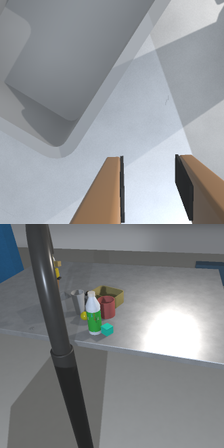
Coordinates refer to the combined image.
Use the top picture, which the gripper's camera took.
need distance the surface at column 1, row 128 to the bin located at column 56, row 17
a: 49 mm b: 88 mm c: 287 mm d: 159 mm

b

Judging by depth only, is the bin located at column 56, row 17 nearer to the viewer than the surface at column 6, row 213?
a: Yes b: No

a

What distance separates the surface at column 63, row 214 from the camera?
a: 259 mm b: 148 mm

a

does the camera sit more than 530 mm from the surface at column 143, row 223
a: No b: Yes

a

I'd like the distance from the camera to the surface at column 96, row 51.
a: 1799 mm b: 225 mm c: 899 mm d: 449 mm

b

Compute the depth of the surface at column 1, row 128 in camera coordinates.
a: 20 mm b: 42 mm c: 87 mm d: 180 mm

d

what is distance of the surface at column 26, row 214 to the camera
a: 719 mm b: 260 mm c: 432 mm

b

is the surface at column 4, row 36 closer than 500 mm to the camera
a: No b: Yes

b

